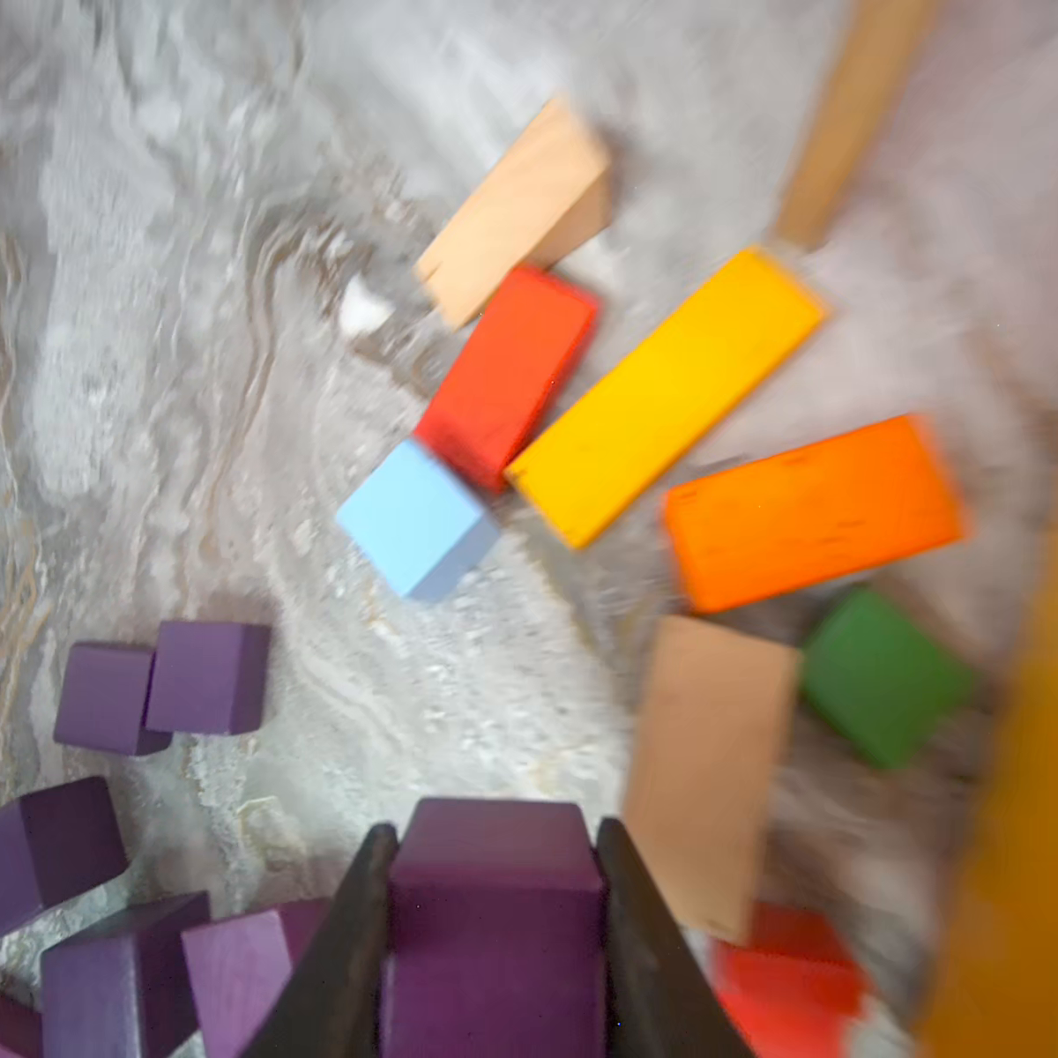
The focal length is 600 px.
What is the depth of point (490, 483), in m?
0.170
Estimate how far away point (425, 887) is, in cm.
7.7
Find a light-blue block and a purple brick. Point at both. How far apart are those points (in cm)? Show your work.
Light-blue block: at (423, 526), depth: about 15.5 cm
Purple brick: at (212, 655), depth: about 17.7 cm
Offset in the image plane: about 7.4 cm
Depth offset = 17.7 - 15.5 = 2.2 cm
Total distance = sqrt(offset in the image plane^2 + depth offset^2) = sqrt(7.4^2 + 2.2^2) = 7.7 cm
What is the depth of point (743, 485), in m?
0.141
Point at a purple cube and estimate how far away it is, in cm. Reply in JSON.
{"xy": [40, 850], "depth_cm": 16.5}
